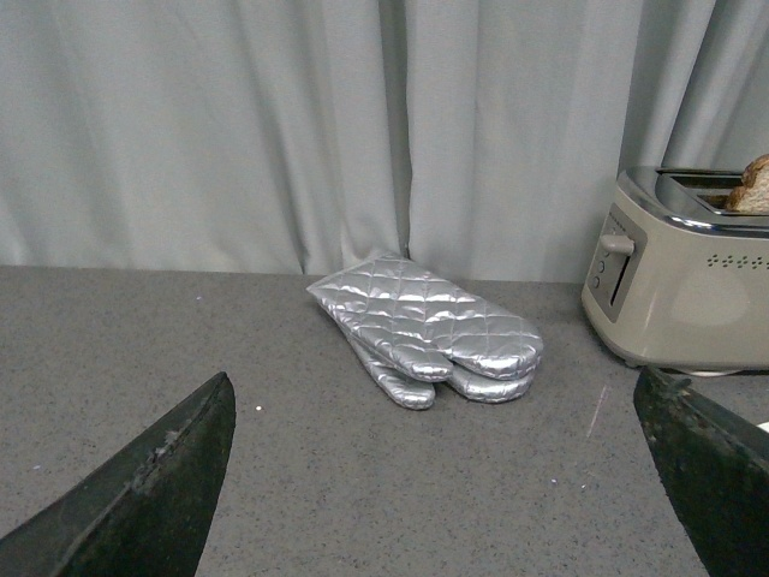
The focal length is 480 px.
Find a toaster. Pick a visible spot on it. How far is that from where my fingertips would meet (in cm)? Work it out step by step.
Where the fingertips would meet: at (432, 382), depth ~ 10.2 cm
Toaster: at (677, 287), depth ~ 47.1 cm
Forward = object depth - fingertip depth = 47.1 - 10.2 = 36.9 cm
Right of the fingertips ~ 28.0 cm
Down from the fingertips ~ -2.6 cm
Total distance = sqrt(forward**2 + right**2 + down**2) = sqrt(36.9**2 + 28.0**2 + (-2.6)**2) = 46.4 cm
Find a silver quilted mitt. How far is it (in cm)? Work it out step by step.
Position in the image: (410, 323)
Edges: (313, 284), (523, 393)
Apparent size = sqrt((523 - 313)**2 + (393 - 284)**2) = 237 px
Real size ~ 28.1 cm
Depth = focal length * real size / apparent size = 480 * 28.1 / 237 = 56.9 cm
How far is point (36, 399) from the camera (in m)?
0.475
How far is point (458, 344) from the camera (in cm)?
51.0
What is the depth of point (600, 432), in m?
0.462
